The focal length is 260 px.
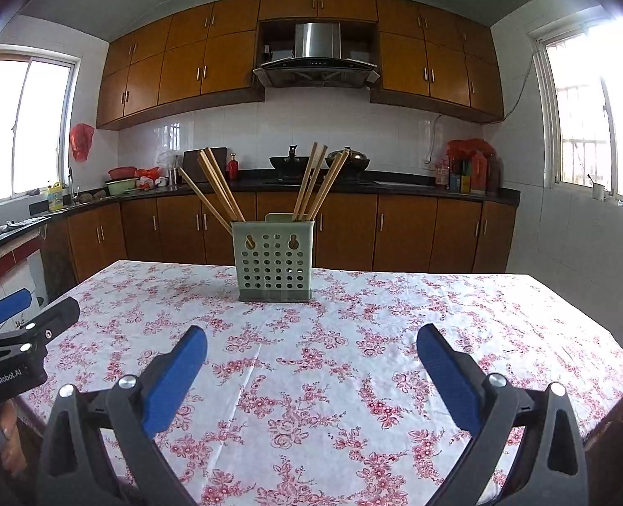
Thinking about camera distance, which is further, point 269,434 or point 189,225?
point 189,225

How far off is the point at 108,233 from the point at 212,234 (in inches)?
33.35

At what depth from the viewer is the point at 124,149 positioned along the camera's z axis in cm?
194.1

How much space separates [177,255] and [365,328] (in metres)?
1.650

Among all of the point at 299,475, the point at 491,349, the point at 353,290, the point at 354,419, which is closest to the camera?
the point at 299,475

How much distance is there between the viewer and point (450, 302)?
42.7 centimetres

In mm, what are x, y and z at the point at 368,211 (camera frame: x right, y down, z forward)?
(348, -256, 1524)

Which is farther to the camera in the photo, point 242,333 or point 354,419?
point 242,333

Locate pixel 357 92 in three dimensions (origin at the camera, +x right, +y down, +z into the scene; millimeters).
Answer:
(376, -1326, 1785)

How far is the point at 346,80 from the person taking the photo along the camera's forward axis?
1.606 metres

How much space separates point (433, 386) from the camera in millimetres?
238

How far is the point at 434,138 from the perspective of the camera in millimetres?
1862

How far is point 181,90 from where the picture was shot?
145.7 cm

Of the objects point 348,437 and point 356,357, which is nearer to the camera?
point 348,437

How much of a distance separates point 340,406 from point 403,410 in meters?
0.066

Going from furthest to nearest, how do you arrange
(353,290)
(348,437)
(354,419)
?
1. (353,290)
2. (354,419)
3. (348,437)

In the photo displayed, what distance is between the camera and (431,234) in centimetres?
155.3

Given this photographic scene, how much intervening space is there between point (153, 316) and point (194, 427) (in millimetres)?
237

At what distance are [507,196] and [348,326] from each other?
1993 mm

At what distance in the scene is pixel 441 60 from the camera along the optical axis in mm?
1329

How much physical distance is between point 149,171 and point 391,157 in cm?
213.3

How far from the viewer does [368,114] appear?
1.838 meters

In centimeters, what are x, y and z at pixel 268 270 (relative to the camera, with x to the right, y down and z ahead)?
(-7.0, 2.9, 41.3)
